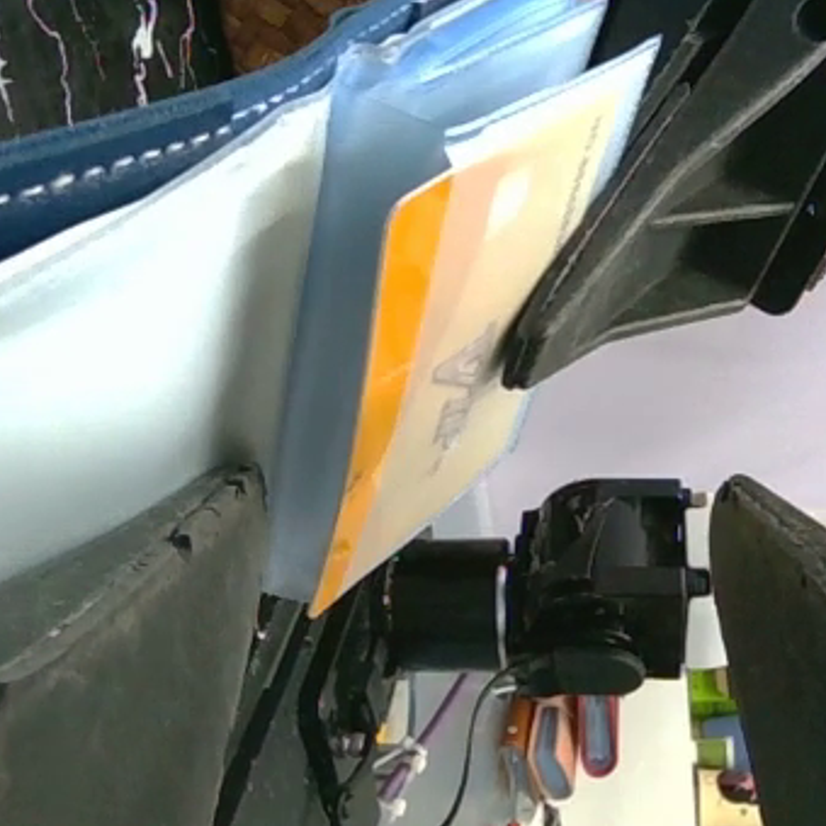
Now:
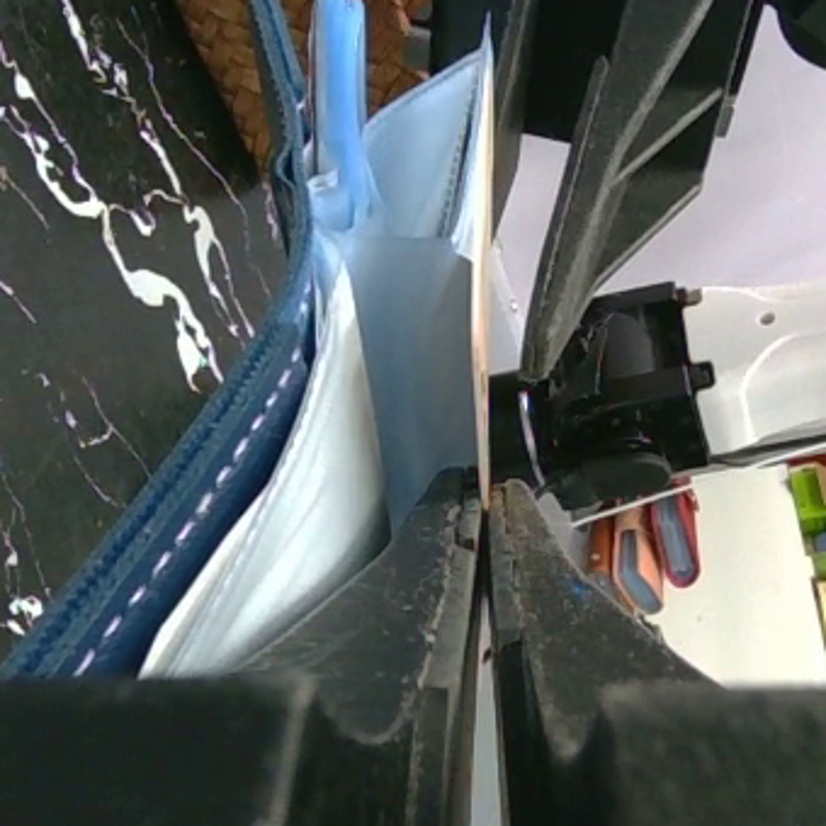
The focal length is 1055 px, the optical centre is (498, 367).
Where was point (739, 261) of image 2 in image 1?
[724, 462]
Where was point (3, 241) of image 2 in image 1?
hidden
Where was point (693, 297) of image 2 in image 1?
[698, 500]
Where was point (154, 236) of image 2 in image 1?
hidden
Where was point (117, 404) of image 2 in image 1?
hidden
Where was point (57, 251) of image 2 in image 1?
hidden
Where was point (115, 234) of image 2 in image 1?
hidden
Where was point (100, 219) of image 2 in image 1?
hidden
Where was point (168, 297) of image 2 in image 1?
hidden
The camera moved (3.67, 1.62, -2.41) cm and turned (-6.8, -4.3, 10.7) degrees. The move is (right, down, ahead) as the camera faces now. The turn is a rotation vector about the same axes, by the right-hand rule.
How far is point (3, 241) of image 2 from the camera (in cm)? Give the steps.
Same point in image 1: hidden, so can't triangulate
Depth ~ 26.8 cm
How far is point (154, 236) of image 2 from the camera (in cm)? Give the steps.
Same point in image 1: hidden, so can't triangulate
Depth ~ 34.0 cm
